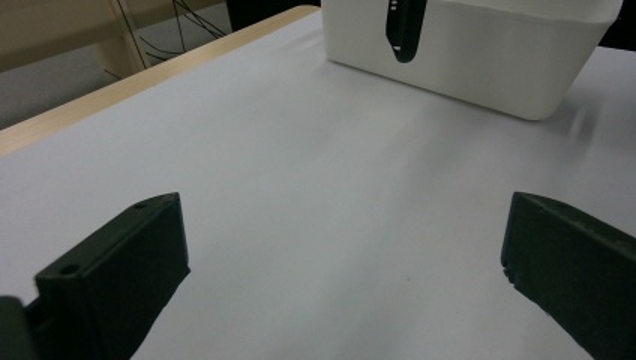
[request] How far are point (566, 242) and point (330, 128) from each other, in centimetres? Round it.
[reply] 26 cm
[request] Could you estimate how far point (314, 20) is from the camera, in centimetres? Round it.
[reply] 55 cm
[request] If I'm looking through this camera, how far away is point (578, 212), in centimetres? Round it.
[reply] 8 cm
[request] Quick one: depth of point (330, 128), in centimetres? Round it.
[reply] 32 cm
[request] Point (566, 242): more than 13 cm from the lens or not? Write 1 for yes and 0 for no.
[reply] 0
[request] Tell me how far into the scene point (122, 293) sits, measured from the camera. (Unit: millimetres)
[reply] 64 mm
